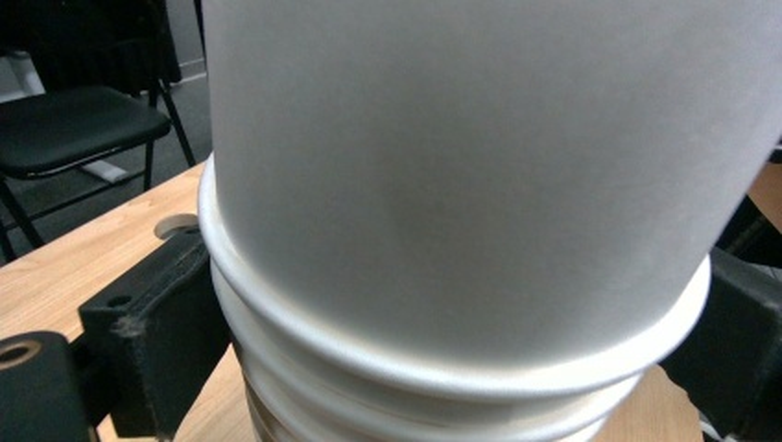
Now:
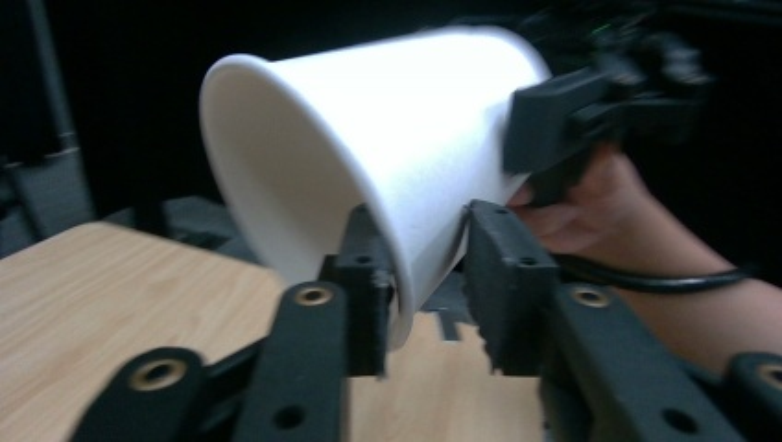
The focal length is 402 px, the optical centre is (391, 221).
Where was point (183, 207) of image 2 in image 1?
hidden
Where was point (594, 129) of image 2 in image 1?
moved
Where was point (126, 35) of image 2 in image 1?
out of view
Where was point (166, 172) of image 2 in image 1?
hidden
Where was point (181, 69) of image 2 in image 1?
out of view
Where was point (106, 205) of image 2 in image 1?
hidden
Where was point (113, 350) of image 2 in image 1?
hidden
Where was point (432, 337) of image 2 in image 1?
hidden
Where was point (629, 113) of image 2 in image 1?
moved
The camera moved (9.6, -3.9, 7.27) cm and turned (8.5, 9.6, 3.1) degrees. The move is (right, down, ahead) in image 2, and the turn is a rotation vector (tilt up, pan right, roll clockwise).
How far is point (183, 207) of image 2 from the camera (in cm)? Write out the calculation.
Match in image 1: hidden, so can't triangulate
Depth ≈ 152.9 cm
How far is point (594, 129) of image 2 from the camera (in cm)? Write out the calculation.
Match in image 1: it moved, so can't triangulate
Depth ≈ 12.6 cm
